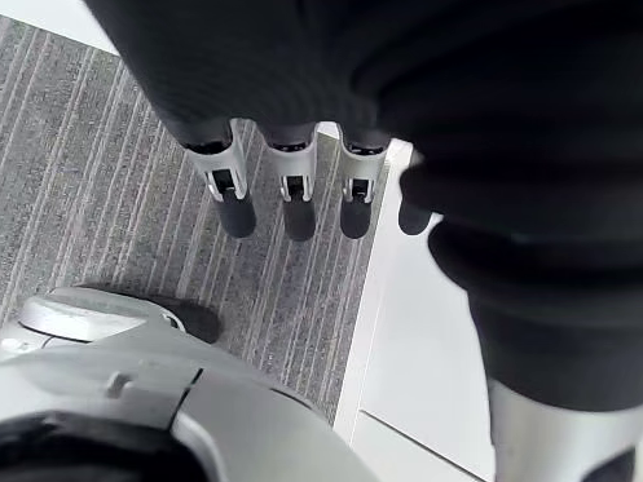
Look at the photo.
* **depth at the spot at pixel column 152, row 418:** 4.2 inches.
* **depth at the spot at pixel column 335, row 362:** 23.6 inches.
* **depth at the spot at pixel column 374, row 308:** 21.5 inches.
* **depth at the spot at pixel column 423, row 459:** 12.4 inches.
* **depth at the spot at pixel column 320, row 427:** 5.4 inches.
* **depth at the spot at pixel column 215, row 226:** 23.4 inches.
